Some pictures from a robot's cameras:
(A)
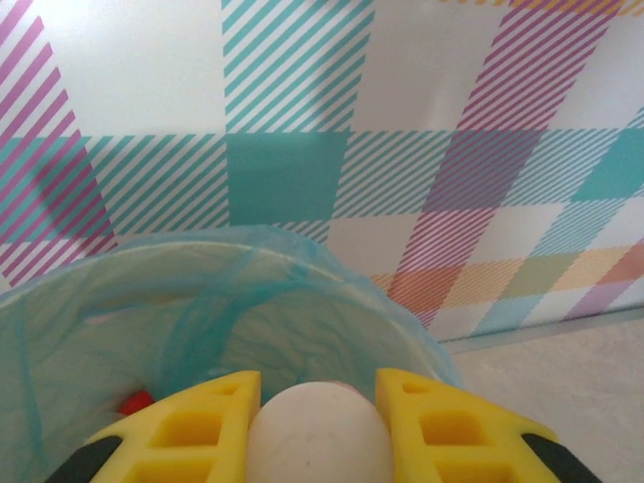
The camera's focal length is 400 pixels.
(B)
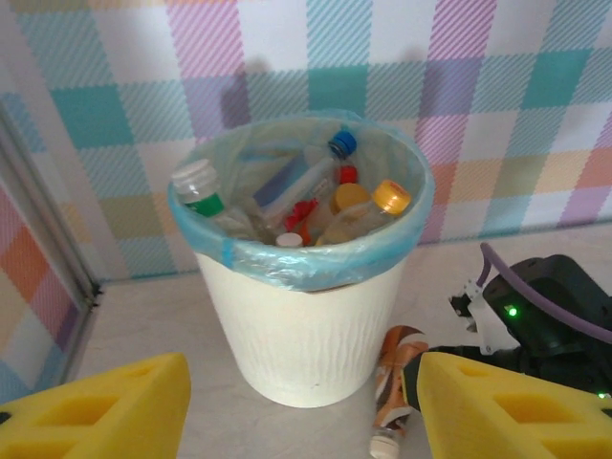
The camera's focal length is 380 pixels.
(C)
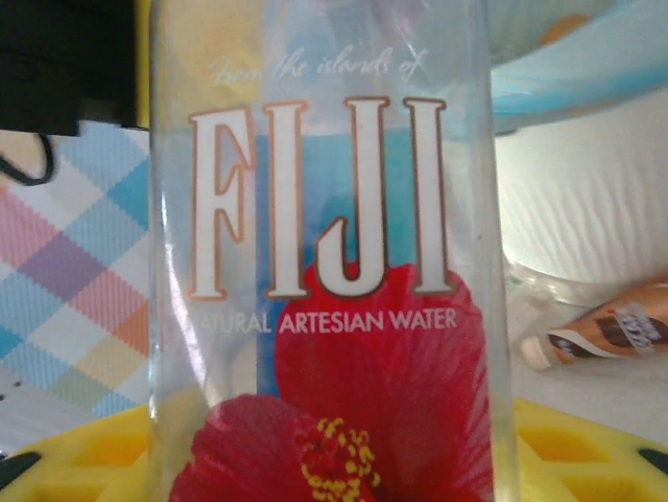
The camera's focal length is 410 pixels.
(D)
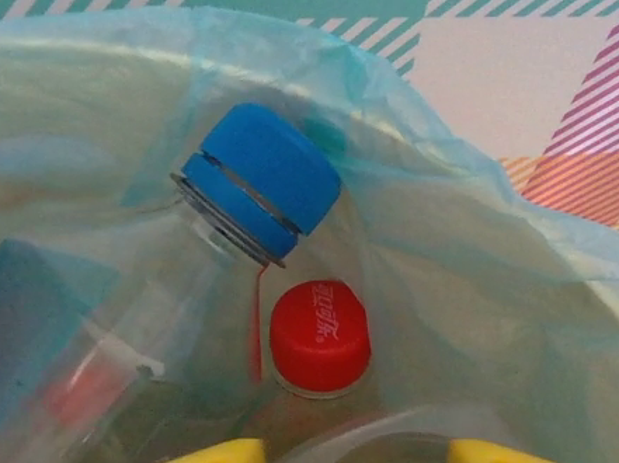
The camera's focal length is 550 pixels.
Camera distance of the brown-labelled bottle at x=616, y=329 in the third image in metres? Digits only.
0.361
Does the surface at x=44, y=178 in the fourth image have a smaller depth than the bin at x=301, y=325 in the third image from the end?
Yes.
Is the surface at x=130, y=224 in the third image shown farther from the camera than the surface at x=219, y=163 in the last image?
Yes.
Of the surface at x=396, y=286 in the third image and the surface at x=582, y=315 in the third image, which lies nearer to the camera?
surface at x=396, y=286 in the third image
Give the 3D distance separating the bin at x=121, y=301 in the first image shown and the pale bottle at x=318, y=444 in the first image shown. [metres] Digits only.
0.210
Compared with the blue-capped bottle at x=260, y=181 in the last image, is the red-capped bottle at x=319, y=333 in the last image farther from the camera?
Yes.
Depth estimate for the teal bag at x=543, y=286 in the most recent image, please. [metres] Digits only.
0.101
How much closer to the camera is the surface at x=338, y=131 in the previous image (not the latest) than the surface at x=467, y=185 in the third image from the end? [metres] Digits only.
0.631
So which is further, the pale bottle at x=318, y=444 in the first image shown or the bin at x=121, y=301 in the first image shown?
bin
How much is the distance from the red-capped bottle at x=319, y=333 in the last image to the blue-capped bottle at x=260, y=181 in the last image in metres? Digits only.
0.056
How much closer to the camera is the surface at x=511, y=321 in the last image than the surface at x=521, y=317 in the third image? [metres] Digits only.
0.360
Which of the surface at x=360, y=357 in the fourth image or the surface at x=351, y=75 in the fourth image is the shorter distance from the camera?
surface at x=351, y=75 in the fourth image
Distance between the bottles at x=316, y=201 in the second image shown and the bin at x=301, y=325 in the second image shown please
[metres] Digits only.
0.147
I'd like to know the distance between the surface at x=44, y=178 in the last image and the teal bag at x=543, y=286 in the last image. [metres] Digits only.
0.132
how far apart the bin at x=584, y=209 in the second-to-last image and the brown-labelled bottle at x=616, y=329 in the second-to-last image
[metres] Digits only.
0.116
